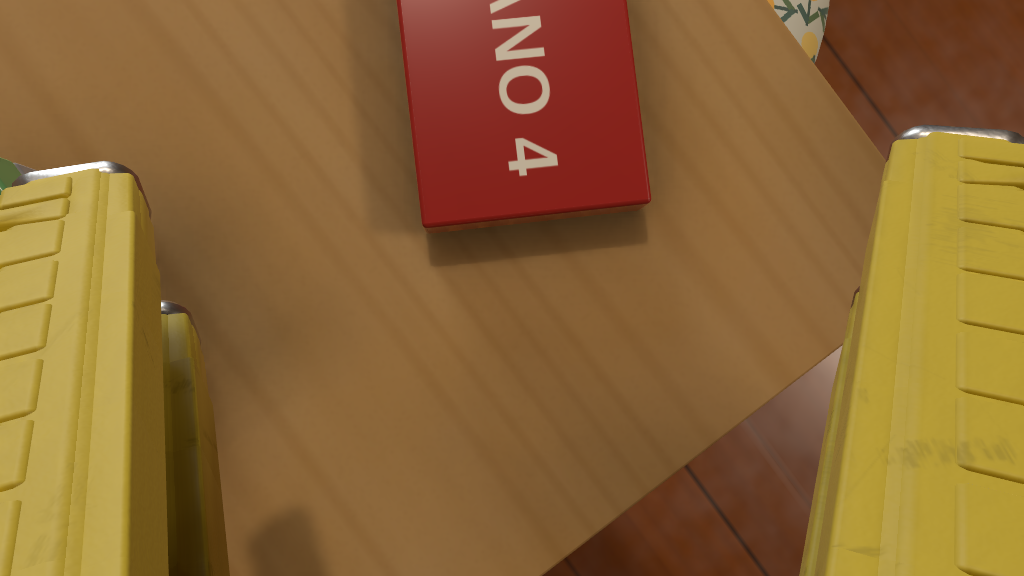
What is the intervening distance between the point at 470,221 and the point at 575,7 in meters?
0.07

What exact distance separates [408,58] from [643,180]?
0.261 ft

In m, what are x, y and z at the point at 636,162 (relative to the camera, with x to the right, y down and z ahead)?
(0.038, -0.038, 0.245)

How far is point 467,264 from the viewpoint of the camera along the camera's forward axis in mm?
258

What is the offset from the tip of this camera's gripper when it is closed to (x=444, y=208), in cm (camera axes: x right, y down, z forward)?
(-2.0, -1.7, 9.4)

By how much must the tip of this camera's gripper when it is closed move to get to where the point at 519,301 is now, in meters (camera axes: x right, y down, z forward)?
(0.003, 0.011, 0.111)

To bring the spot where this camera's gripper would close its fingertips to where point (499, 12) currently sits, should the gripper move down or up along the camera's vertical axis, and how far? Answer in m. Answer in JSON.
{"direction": "up", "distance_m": 0.076}

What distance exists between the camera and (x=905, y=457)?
7.6cm

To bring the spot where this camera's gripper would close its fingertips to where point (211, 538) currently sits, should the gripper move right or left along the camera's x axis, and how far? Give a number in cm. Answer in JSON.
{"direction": "left", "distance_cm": 4.2}

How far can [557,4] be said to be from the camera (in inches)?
9.67

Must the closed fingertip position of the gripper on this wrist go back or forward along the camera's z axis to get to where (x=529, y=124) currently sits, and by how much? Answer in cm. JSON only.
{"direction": "forward", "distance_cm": 9.7}

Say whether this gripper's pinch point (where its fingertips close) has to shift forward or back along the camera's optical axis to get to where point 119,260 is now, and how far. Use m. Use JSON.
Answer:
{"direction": "back", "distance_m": 0.034}

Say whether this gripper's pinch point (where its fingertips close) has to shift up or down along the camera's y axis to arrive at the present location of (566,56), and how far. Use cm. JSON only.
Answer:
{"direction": "up", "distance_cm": 6.3}

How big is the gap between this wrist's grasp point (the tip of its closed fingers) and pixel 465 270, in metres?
0.11

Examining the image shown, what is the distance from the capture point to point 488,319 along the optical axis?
257mm

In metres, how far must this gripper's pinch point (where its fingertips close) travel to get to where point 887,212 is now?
0.06

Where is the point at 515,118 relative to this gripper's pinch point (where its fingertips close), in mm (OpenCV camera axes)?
(1, -44, 97)

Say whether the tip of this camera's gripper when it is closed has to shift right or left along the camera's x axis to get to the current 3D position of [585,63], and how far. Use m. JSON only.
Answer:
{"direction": "right", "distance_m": 0.023}

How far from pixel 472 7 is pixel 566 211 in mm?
68

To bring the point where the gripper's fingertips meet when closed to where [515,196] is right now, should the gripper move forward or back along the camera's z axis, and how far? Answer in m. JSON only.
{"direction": "forward", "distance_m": 0.096}
